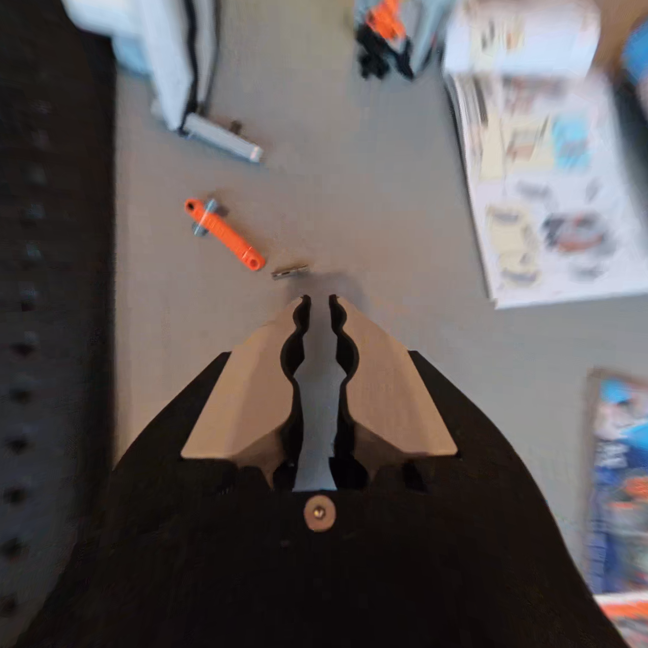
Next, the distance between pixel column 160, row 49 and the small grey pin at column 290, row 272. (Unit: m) Straight line: 0.134m.
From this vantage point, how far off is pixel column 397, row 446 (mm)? The depth is 66mm.
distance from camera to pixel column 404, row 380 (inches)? It's about 3.3in away.
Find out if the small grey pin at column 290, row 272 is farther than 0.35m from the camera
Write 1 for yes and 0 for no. 0
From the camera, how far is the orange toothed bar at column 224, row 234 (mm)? It's roughly 160mm from the lens.
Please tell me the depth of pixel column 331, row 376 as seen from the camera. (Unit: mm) I'd estimate 161mm.
